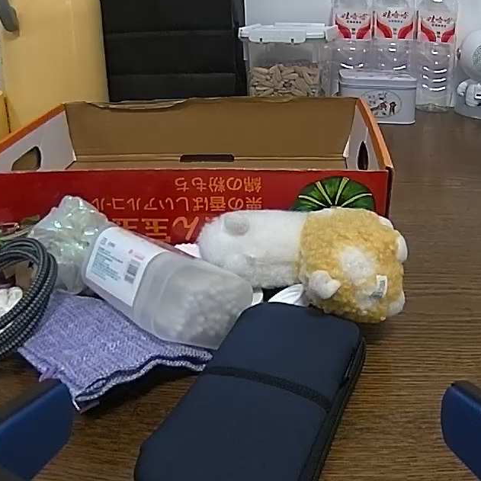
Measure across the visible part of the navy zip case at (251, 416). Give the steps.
Physical span ≈ 6.7 cm
Edge pixels: (187, 391), (329, 447)
Span in pixels = √((329 - 187)² + (447 - 391)²) = 153 px
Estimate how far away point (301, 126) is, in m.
0.578
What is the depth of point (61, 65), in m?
0.638
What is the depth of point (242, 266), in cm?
33.0
